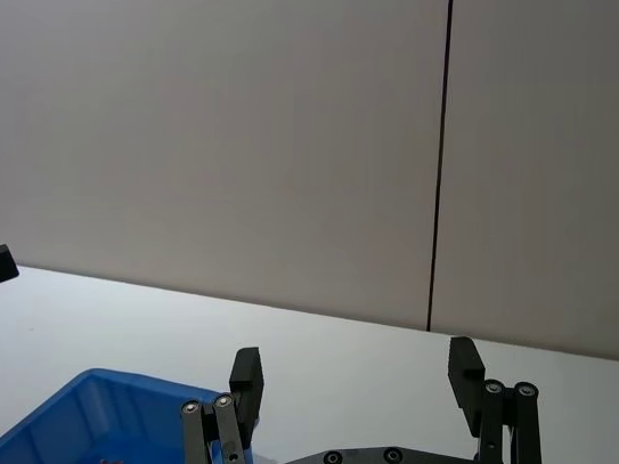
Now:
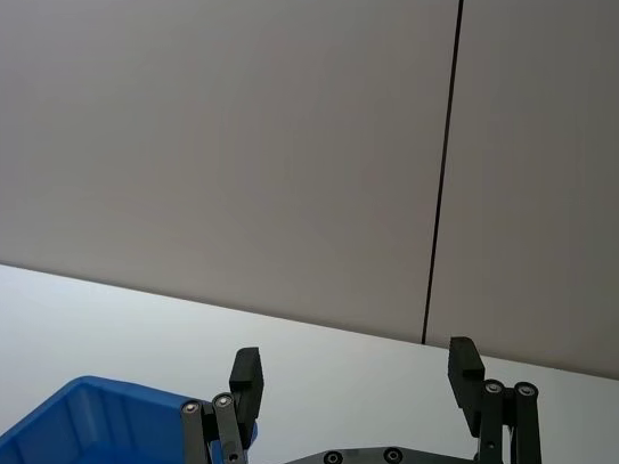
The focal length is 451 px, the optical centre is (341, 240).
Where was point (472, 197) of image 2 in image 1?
[469, 184]
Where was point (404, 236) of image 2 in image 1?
[402, 224]
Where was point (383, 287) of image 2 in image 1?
[384, 276]
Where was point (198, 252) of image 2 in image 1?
[201, 246]
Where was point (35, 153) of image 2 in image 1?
[39, 152]
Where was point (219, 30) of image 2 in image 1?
[214, 24]
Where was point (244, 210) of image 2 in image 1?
[244, 203]
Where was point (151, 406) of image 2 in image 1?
[157, 395]
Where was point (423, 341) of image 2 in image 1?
[428, 328]
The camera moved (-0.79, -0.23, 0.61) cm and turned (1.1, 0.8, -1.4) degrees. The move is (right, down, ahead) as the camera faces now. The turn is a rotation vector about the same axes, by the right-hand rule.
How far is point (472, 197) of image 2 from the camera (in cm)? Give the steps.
In image 1: (469, 184)
Lens distortion: small
Without the rotation = (469, 184) rotated by (-1.1, -0.8, 1.4) degrees = (463, 196)
Disparity in x = 463 - 472 = -9 px, too small to triangulate
Estimated depth ≈ 49.4 cm
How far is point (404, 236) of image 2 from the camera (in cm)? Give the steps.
In image 1: (402, 224)
Lens distortion: small
Without the rotation = (402, 224) rotated by (-1.1, -0.8, 1.4) degrees = (396, 234)
Disparity in x = 396 - 404 = -8 px, too small to triangulate
Estimated depth ≈ 53.5 cm
